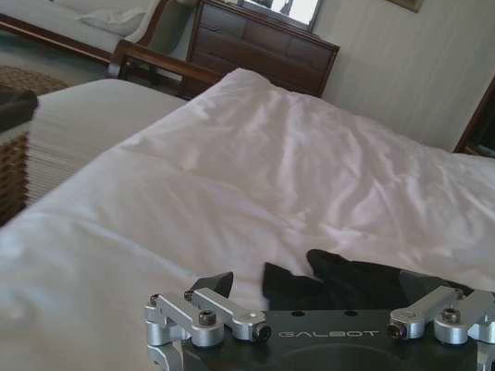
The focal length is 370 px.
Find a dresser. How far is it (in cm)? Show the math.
Location: (233, 37)
Edge pixels: (193, 27), (329, 73)
Size in the image = √((329 − 193)² + (73 − 27)²) = 144 px
Physical size ≈ 113.4 cm
Distance from the camera = focal length × physical size / size in the image = 370 × 113.4 / 144 = 291.4 cm
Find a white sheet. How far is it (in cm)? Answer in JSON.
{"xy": [257, 172], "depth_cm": 64.4}
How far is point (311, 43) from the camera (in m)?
2.92
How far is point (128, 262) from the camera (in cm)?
31.0
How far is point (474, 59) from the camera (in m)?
3.44
